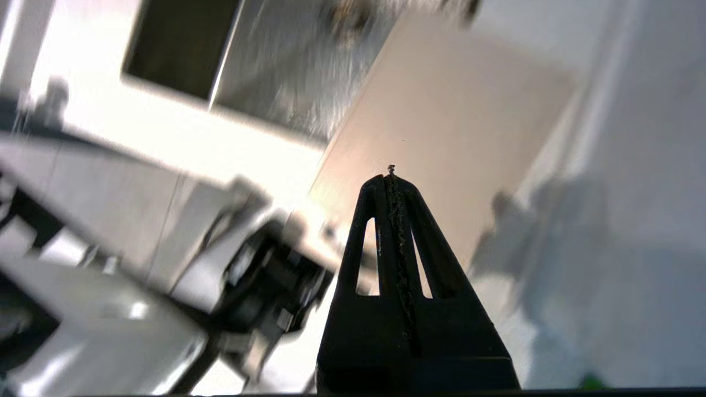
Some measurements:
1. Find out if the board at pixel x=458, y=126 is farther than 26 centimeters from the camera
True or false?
True
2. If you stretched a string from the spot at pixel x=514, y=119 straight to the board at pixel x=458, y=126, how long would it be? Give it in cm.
About 6.8 centimeters
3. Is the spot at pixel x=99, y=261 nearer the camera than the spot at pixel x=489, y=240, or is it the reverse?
The spot at pixel x=489, y=240
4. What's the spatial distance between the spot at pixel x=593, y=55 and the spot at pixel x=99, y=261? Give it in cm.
About 73.3 centimeters
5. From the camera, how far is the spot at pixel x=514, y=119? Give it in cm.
About 45.1 centimeters
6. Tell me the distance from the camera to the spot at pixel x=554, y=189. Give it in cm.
About 41.3 centimeters
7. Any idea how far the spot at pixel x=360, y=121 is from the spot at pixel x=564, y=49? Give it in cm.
About 26.7 centimeters
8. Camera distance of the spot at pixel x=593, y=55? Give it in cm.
About 42.5 centimeters
